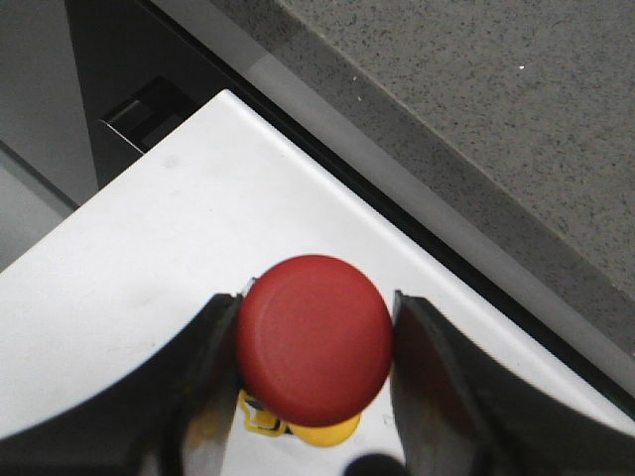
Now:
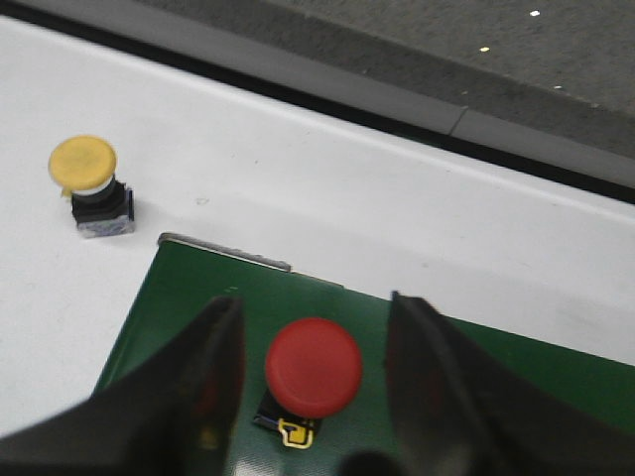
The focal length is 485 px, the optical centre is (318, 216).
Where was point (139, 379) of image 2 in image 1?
on the gripper
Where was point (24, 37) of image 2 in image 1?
[253, 126]
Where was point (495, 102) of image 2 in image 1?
out of view
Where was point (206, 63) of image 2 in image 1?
[436, 235]
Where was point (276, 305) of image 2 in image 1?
out of view
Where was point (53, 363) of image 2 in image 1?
out of view
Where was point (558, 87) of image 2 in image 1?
out of view
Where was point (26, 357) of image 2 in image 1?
out of view
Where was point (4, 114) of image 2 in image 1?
[208, 224]
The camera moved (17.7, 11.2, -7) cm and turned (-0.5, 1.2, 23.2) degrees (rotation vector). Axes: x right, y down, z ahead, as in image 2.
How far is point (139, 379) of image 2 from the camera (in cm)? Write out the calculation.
Same point in image 1: it moves with the camera, so can't triangulate
Depth by eye ≈ 7.9 cm
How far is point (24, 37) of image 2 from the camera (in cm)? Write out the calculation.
Same point in image 1: (253, 126)
Lens distortion: small
With the camera's turn undone = (253, 126) rotated by (0.5, -1.2, -23.2) degrees = (212, 156)
Parallax in x = 212 - 24 = 188 px
Pixels from centre = 212 - 318 = -106 px
Depth = (focal length * move right - pixels from centre * move ahead) / parallax = (485 * 17.7 - (-106) * (-7)) / 188 = (8584.5 - 742) / 188 = 7842.5 / 188 = 41.7 cm
